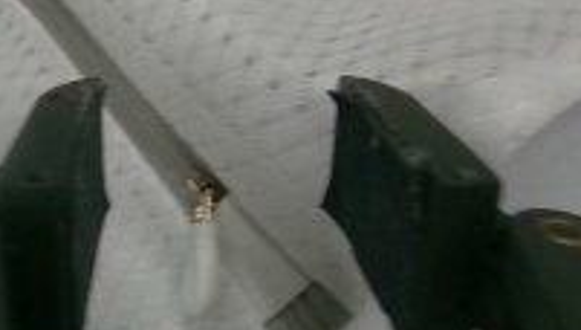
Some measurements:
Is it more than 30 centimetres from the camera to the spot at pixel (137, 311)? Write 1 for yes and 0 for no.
0
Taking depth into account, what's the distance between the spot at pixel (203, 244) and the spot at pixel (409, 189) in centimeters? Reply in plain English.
approx 7.2 centimetres
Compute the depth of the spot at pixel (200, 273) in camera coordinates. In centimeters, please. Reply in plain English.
Roughly 14.2 centimetres.
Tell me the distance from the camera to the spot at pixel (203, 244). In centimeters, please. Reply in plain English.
Roughly 14.0 centimetres.
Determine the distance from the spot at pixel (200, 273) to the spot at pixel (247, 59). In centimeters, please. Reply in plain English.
Close to 4.9 centimetres.
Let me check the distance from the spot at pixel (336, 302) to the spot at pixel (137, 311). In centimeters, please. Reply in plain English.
4.6 centimetres
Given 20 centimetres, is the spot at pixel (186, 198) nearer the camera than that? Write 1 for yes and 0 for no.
1
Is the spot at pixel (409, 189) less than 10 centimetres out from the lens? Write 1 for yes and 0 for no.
1
